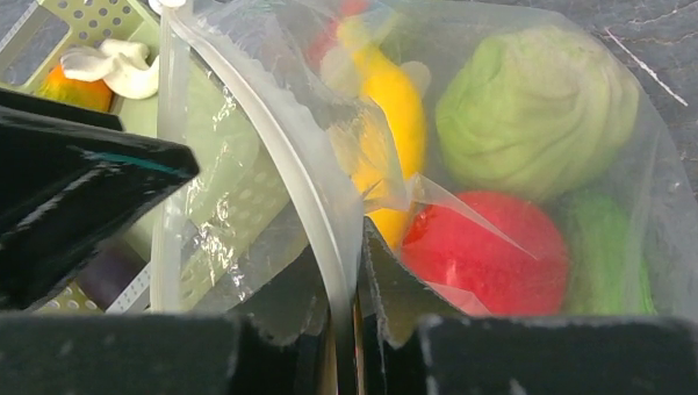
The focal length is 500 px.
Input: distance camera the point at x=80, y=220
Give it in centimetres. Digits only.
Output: 16.4
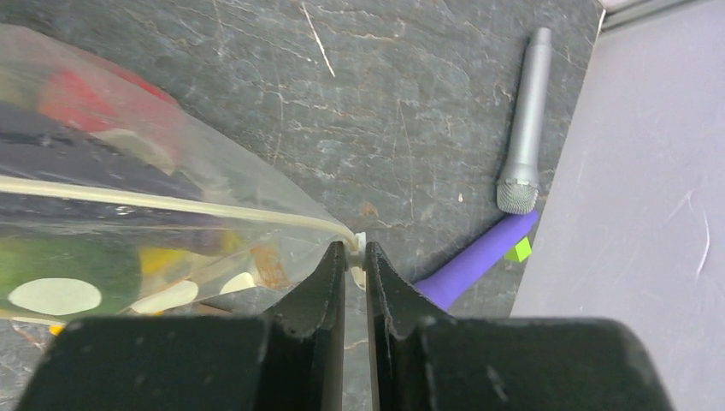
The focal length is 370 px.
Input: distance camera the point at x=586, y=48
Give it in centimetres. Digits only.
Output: 53.3
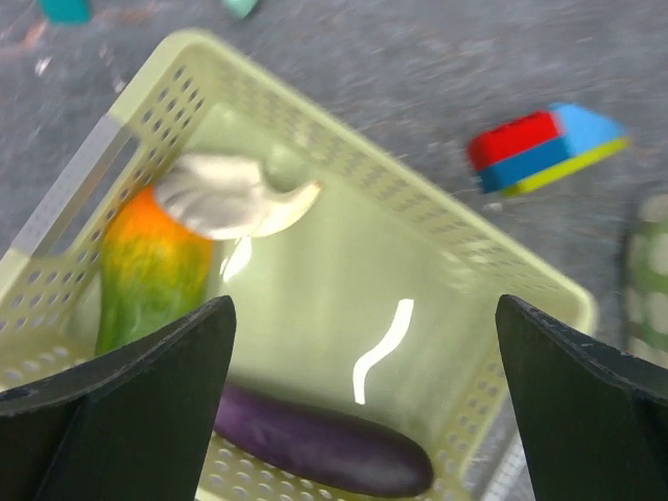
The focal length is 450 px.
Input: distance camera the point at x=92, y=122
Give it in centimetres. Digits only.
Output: 31.4
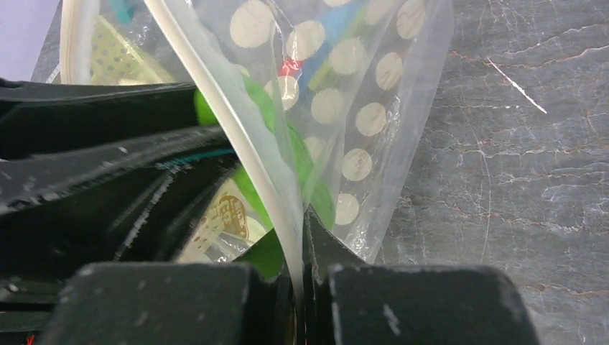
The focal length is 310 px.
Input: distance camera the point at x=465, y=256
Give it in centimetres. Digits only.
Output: 25.8
